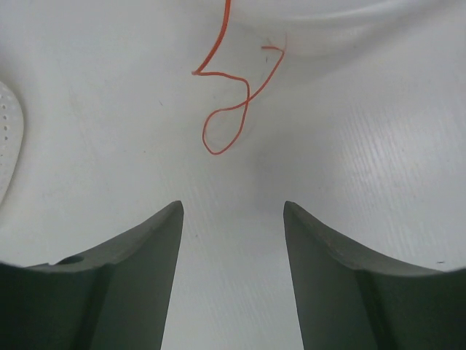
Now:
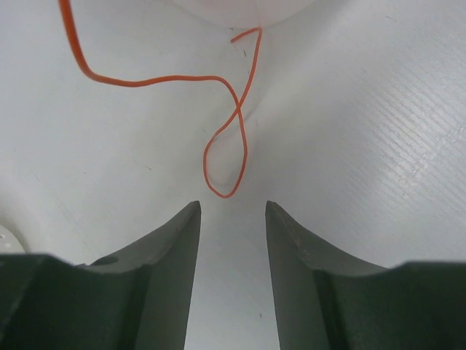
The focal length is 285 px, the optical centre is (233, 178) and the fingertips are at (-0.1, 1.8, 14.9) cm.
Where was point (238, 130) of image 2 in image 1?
[240, 114]
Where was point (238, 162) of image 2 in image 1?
[232, 134]
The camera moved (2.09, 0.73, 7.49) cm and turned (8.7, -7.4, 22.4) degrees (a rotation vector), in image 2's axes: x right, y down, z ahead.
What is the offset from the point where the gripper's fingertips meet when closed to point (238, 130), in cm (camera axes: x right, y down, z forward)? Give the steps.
Match in image 1: (240, 114)
Lens distortion: small
Corrected for the turn = (240, 114) rotated by (-8.7, 7.4, -22.4) degrees = (259, 152)
Shift in y = 152 - 130 = 22 px
Pixels from centre = 152 - 178 = -26 px
Depth = (focal length × move down - pixels from centre × move ahead) / shift = (285 × 0.73 - (-26) × 7.49) / 22 = (208.05 - (-194.74)) / 22 = 402.79 / 22 = 18.3 cm
Right of the camera = (x - centre x) × depth / focal length = (238 - 233) × 18.3 / 285 = 0.3 cm
Down from the camera = (y - centre y) × depth / focal length = (130 - 178) × 18.3 / 285 = -3.1 cm
Offset = (right, down, depth) - fingertips = (0.3, -3.1, 18.3) - (-0.1, 1.8, 14.9) = (0.4, -4.9, 3.4) cm
Is that point where the fingertips would close? no
